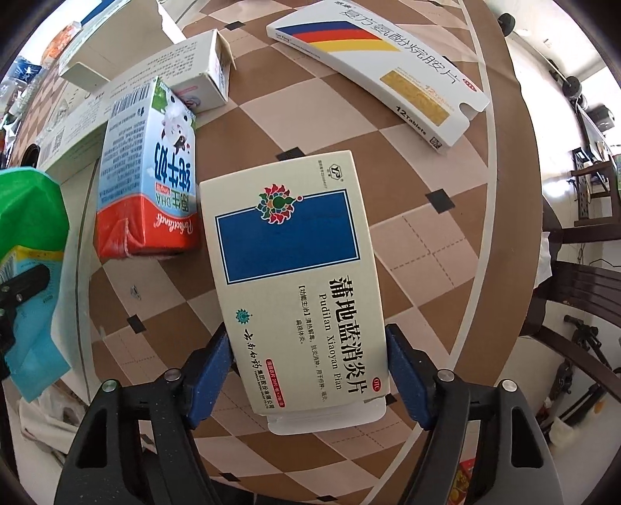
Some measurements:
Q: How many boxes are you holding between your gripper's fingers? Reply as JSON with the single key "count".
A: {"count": 1}
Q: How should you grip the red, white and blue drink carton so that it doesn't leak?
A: Gently, without squeezing it
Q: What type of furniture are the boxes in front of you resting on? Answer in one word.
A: Table
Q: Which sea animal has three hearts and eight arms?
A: The octopus
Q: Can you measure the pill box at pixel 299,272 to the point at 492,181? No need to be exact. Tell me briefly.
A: Around 15 centimetres.
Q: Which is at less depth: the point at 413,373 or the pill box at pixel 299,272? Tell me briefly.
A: The point at 413,373, by the look of it.
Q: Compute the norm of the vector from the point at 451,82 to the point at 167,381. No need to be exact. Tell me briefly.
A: Approximately 22 centimetres.
